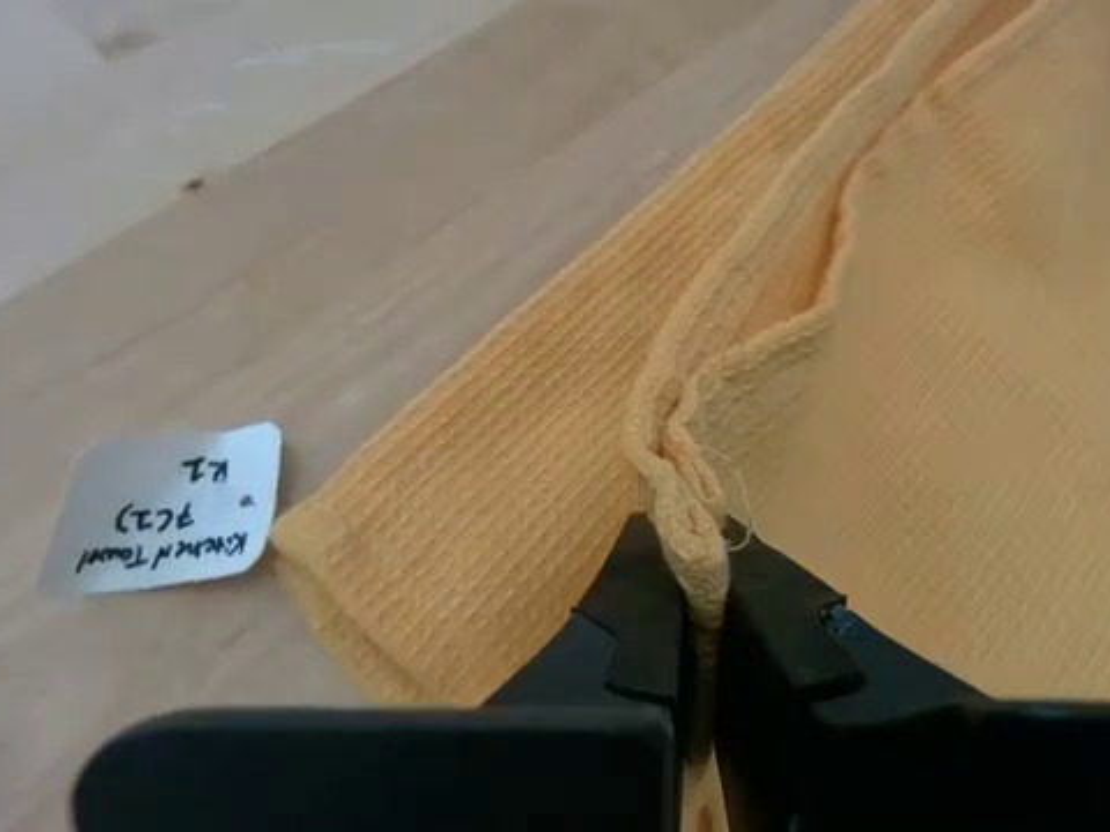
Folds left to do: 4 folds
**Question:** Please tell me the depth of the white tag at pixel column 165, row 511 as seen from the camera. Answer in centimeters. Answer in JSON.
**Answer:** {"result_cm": 16.1}

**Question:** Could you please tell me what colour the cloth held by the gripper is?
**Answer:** The cloth is a light yellow-orange colour.

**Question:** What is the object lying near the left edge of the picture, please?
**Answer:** It is a small tag with handwriting on it.

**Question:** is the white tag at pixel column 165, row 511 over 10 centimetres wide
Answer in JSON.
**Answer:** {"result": false}

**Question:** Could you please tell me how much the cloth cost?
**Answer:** Sorry, I can't tell its price from the photo.

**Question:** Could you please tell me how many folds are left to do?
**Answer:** 4 folds are left.

